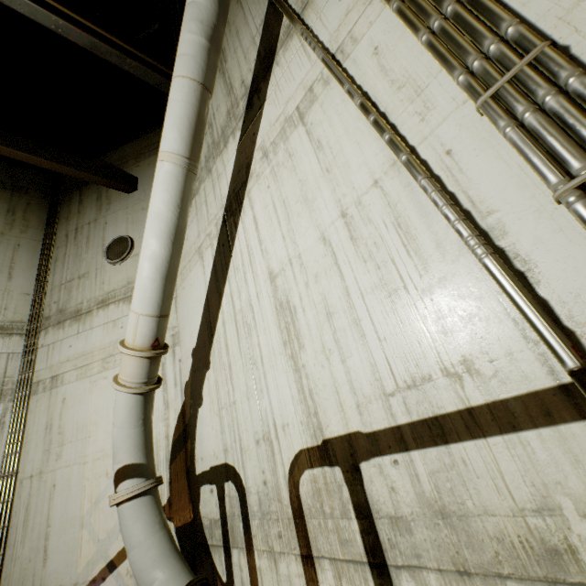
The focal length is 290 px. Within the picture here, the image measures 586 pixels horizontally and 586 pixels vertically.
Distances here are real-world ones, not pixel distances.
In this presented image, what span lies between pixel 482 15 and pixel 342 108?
1370 mm

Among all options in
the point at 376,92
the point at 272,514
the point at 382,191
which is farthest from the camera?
the point at 272,514

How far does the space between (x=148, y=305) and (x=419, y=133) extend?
3598 millimetres

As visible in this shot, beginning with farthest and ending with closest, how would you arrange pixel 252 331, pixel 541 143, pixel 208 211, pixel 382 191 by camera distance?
1. pixel 208 211
2. pixel 252 331
3. pixel 382 191
4. pixel 541 143

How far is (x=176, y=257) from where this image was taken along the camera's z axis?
3953mm

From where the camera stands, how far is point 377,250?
2.59 metres

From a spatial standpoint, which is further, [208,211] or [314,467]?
[208,211]

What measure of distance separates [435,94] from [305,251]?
5.88 ft

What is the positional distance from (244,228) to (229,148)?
1.81m

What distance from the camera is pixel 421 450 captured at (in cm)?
210

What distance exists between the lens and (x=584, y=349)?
1.54 metres

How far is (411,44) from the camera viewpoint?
2.59 m

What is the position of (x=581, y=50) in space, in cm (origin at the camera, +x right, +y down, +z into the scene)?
(168, -141, 170)

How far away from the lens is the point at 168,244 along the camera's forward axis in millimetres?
3828

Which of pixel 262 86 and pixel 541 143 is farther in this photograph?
pixel 262 86

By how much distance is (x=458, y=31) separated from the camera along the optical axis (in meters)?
2.16

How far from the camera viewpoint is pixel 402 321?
7.65 ft

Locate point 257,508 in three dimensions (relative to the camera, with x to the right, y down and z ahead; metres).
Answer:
(-0.41, 2.50, 3.40)

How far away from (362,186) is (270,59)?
321cm

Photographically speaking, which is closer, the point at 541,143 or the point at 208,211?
the point at 541,143

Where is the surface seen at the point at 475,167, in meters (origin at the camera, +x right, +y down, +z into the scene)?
(1.28, -0.89, 2.06)

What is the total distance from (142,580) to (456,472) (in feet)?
12.3

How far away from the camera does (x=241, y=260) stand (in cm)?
441
